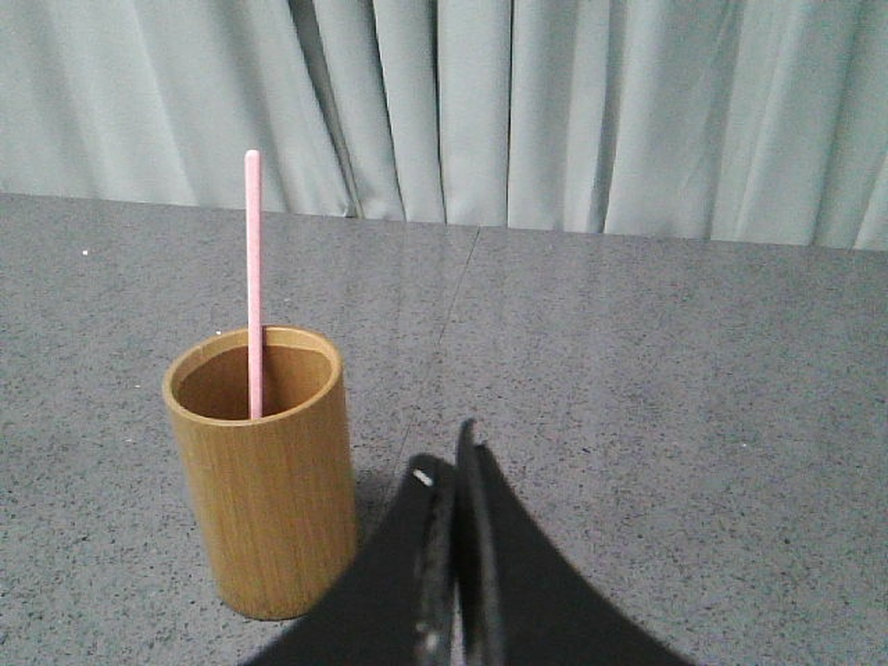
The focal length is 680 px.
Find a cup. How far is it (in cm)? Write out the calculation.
Location: (269, 477)
Opposite edges: (190, 493), (348, 451)
Span in pixels = √((348 − 190)² + (493 − 451)²) = 163 px
Real span ≈ 7.5 cm
Depth = focal length × real span ÷ span in pixels = 680 × 7.5 ÷ 163 = 31.3 cm
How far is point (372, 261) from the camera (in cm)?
71.3
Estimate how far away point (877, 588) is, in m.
0.37
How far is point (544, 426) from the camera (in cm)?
48.4
